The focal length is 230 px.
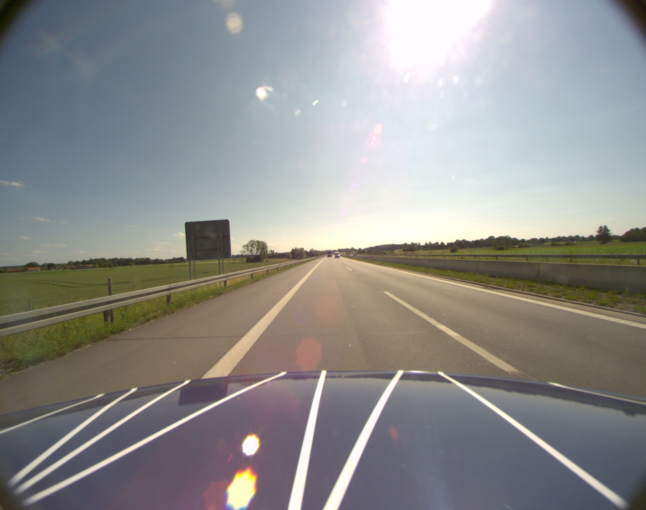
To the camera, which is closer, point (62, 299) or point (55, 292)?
point (62, 299)

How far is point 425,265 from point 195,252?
17255mm

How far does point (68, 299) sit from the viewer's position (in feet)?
51.5

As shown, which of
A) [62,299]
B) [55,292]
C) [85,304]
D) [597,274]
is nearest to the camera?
[597,274]

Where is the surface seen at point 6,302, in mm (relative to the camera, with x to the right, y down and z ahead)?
(-22331, 3140, 15961)

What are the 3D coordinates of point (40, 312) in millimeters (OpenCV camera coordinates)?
(-13222, 2577, 10557)

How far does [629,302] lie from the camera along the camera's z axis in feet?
19.5

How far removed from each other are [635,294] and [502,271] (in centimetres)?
473

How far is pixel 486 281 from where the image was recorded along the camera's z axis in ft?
35.9

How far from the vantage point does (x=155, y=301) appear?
252 inches

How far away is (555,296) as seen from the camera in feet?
23.9

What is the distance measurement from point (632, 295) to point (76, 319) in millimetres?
13209

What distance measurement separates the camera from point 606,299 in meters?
6.32

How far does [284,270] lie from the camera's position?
82.0 feet

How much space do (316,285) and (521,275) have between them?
9.16m

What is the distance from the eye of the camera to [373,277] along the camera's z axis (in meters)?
15.3

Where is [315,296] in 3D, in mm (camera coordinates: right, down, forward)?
(-336, 1553, 9120)

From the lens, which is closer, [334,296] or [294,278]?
[334,296]

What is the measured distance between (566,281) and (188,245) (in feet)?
58.9

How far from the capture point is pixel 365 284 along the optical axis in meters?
11.9

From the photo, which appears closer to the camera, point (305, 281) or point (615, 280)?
point (615, 280)

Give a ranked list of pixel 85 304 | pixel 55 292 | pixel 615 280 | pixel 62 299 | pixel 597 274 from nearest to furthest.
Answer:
pixel 615 280, pixel 597 274, pixel 85 304, pixel 62 299, pixel 55 292

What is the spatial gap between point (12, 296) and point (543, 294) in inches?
1408
